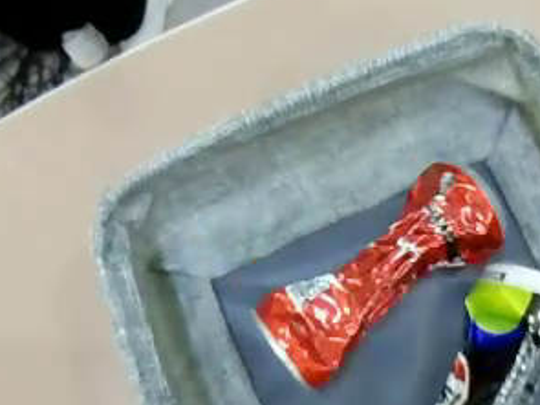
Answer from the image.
Q1. Range to pixel [251, 382]?
A1. 13.0 in.

Q2. Please report the distance between the lens and the red can seen at [383, 301].
A2. 11.8 in.

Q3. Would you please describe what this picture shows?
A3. A crushed red can lies in a grey fabric bin on a beige surface, with a dark blue and lime green item partly visible at the lower right.

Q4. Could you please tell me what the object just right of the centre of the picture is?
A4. It is a crushed red drink can.

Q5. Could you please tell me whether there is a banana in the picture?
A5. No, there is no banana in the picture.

Q6. Pixel [123, 186] is less than 20 in from camera, true? True or false?
A6. True.

